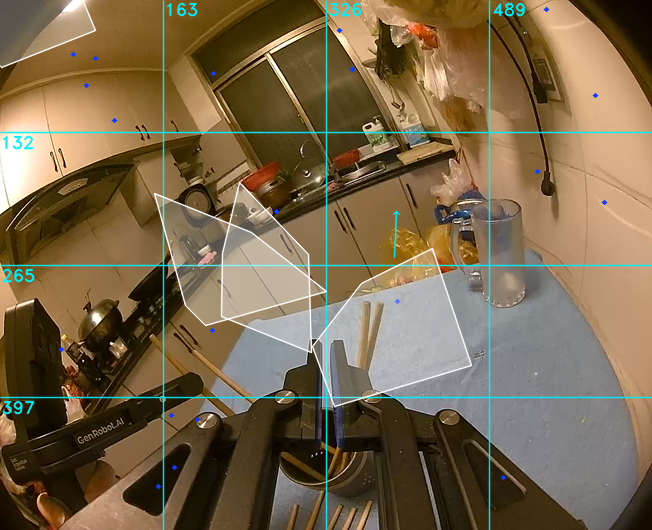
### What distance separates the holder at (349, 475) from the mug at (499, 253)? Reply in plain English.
0.32 m or so.

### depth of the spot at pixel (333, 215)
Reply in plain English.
1.35 m from the camera.

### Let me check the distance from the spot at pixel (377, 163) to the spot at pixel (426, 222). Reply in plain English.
About 0.49 m, straight-line.

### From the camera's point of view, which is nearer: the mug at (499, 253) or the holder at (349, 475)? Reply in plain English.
the holder

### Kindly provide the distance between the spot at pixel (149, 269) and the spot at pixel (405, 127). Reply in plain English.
roughly 1.94 m

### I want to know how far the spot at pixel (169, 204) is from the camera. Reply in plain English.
The camera is 1.43 m from the spot at pixel (169, 204).

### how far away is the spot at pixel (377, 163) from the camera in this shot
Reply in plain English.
Maybe 1.39 m.

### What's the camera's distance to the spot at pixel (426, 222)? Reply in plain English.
The camera is 1.25 m from the spot at pixel (426, 222).

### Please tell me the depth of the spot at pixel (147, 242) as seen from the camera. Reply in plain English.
The camera is 1.44 m from the spot at pixel (147, 242).

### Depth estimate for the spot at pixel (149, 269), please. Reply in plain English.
Estimated at 1.42 m.

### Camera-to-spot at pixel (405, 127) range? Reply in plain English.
Looks like 1.31 m.

